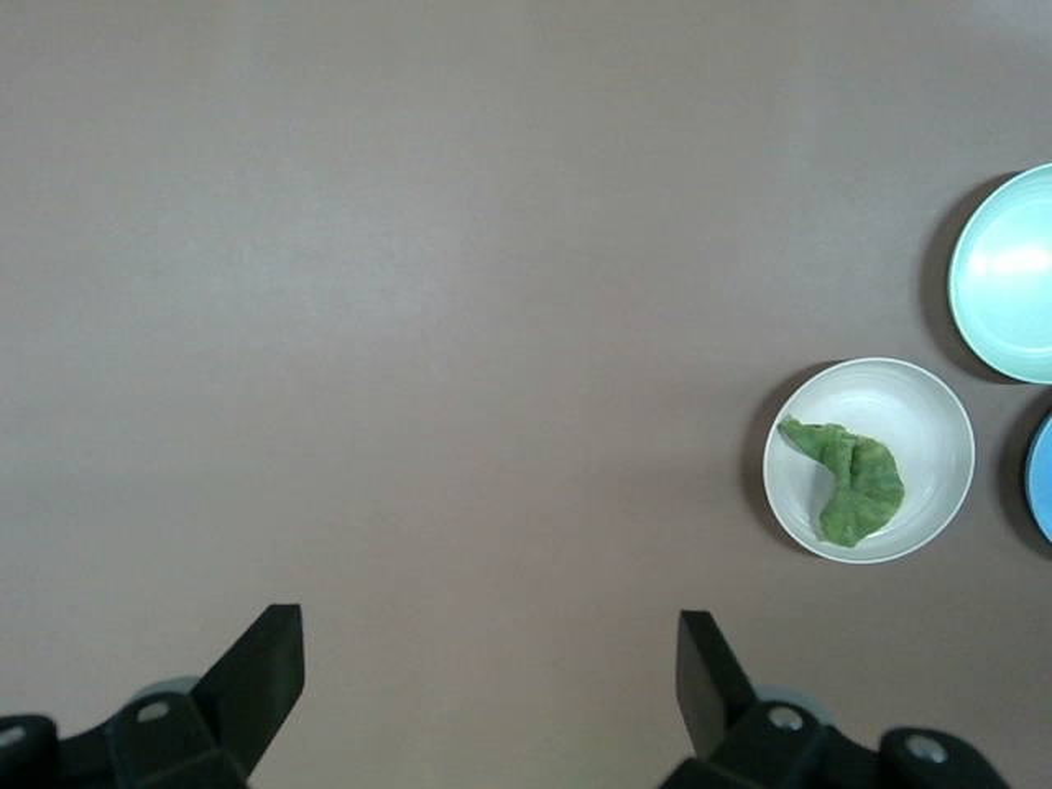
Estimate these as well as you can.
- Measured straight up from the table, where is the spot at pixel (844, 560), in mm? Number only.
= 23
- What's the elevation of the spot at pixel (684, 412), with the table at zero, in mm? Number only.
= 0
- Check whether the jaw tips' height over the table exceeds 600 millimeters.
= no
